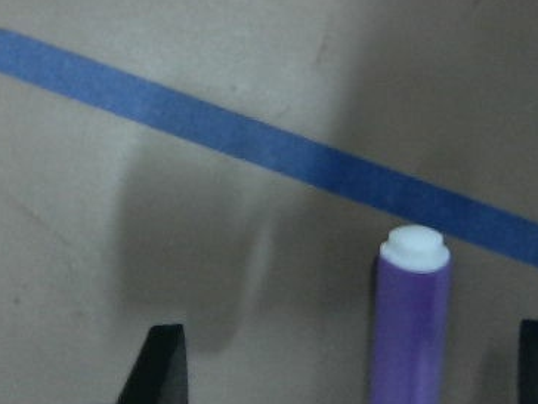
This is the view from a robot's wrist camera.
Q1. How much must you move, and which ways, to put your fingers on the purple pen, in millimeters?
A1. 14 millimeters right, 0 millimeters down and 1 millimeter back

